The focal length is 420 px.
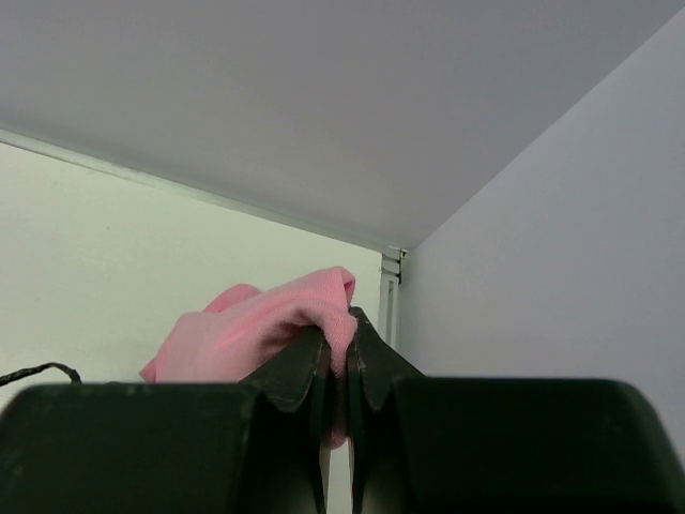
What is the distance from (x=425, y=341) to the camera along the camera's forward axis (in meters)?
0.68

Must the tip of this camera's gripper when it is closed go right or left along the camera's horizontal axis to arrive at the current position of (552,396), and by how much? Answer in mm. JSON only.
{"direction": "right", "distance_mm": 16}

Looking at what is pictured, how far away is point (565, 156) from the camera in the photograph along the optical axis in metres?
0.51

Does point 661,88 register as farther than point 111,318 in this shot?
No

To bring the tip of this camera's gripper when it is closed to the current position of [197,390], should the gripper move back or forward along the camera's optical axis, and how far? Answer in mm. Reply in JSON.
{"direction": "back", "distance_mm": 112}

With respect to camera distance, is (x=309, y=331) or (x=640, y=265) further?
(x=640, y=265)

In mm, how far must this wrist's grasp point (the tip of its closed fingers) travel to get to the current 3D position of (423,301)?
591

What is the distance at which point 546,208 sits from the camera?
1.684ft

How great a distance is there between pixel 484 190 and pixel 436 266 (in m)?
0.15

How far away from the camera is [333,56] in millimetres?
489

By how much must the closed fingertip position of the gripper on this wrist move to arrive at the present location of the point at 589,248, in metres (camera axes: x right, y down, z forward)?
(0.264, -0.027, 0.291)

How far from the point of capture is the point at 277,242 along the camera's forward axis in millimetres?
707

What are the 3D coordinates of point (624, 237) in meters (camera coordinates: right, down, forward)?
(0.278, -0.018, 0.406)

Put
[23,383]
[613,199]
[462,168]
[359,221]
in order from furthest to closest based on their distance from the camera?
[359,221], [462,168], [23,383], [613,199]

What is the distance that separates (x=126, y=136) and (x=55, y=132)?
111mm

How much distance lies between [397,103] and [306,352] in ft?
1.62

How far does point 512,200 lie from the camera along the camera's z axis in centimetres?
57.7

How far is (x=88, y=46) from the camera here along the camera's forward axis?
19.89 inches

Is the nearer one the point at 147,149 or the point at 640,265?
the point at 640,265

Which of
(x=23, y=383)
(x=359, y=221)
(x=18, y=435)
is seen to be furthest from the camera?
(x=359, y=221)

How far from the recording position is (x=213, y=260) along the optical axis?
2.132ft

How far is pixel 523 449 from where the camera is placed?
30mm

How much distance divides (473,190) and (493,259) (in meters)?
0.13

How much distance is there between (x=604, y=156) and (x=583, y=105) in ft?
0.28

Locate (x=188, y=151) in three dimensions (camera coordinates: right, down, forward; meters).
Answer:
(-0.227, -0.157, 0.637)

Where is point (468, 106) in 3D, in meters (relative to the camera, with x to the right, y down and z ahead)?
(0.163, -0.187, 0.529)

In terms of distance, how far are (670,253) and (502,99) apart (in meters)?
0.26
